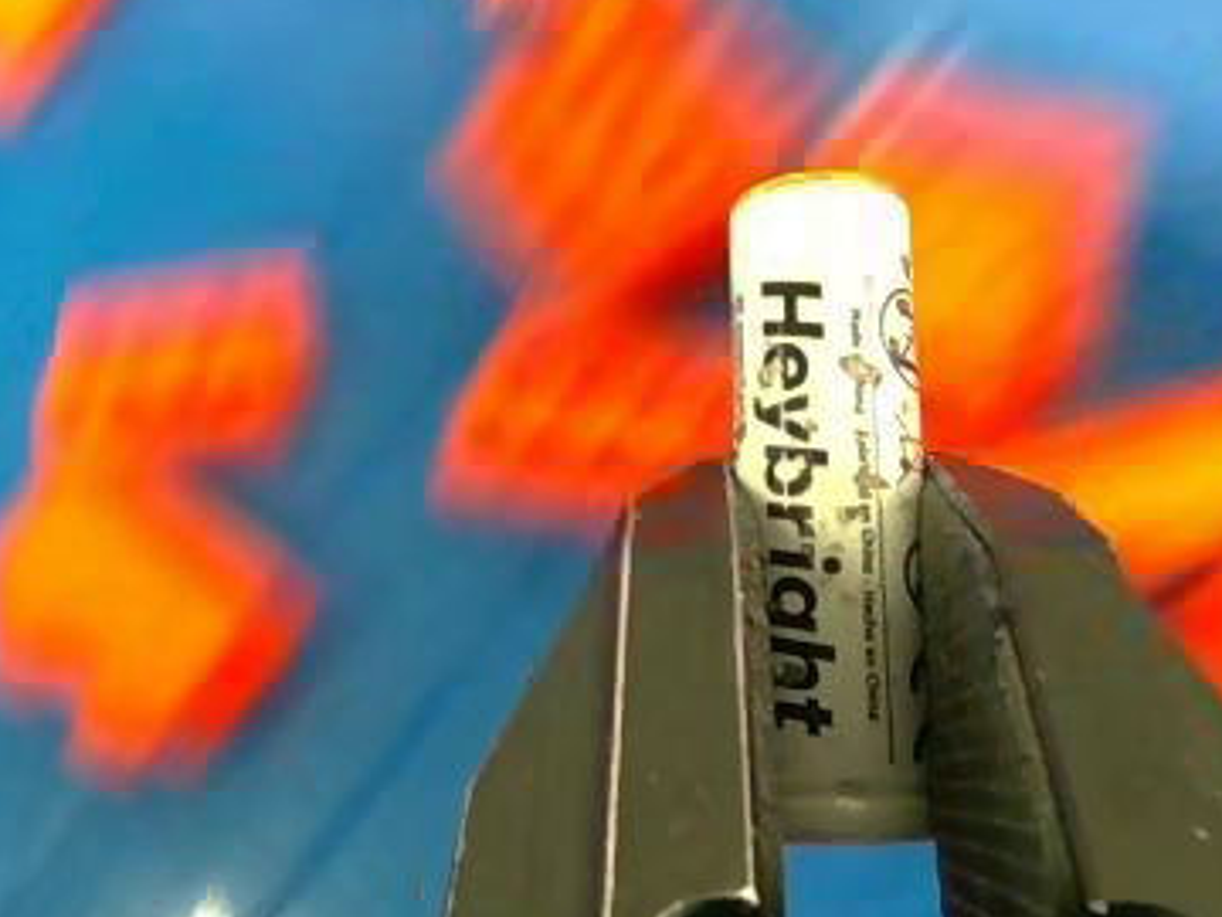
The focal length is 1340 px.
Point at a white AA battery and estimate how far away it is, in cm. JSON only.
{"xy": [826, 429], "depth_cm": 9.2}
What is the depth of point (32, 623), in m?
0.17
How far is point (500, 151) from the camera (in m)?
0.19
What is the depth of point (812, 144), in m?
0.18
